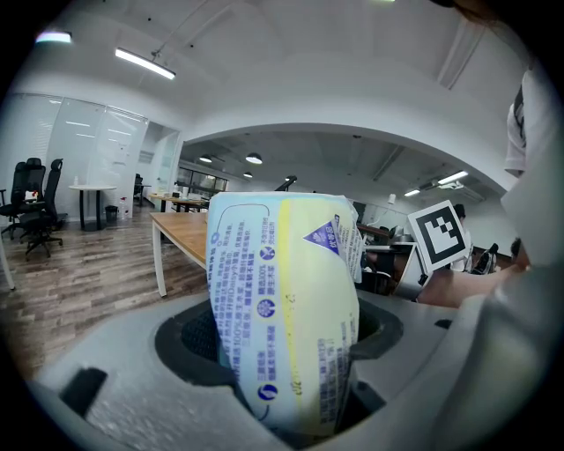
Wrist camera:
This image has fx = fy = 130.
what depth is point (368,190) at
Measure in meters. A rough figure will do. Point (368,190) sits about 5.79 m away.
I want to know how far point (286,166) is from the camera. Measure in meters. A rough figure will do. 6.83 m or so.
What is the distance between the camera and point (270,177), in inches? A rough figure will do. The depth is 282 in.
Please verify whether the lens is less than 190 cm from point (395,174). No
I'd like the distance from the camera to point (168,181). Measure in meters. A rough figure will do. 2.68 m or so.
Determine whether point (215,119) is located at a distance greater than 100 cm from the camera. Yes
